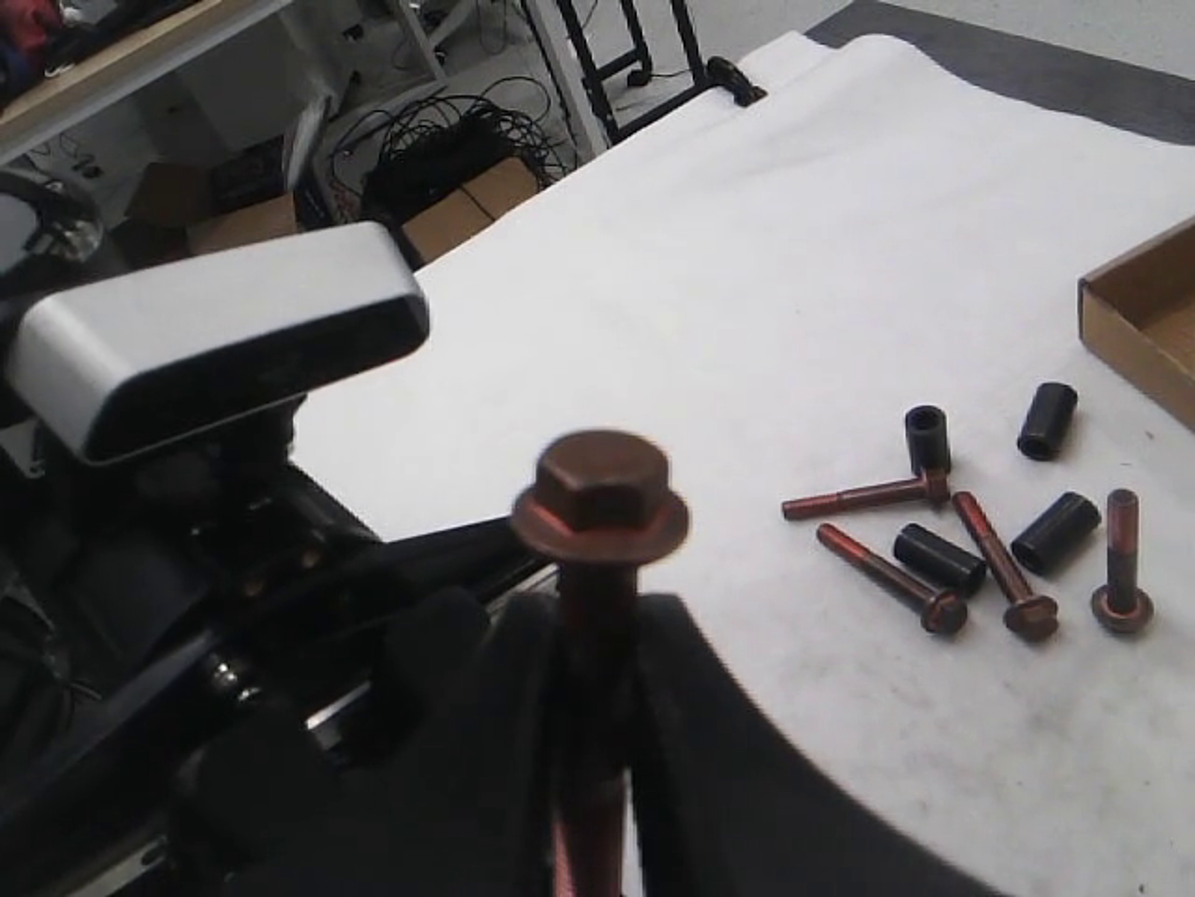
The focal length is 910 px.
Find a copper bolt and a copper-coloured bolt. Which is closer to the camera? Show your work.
Copper bolt: at (600, 512), depth ≈ 9.5 cm
Copper-coloured bolt: at (943, 612), depth ≈ 36.5 cm
Depths: 9.5 < 36.5
Closer: copper bolt
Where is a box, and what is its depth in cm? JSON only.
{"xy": [1139, 299], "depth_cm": 43.3}
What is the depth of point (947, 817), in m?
0.33
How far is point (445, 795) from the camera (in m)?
0.07
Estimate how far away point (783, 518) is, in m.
0.44
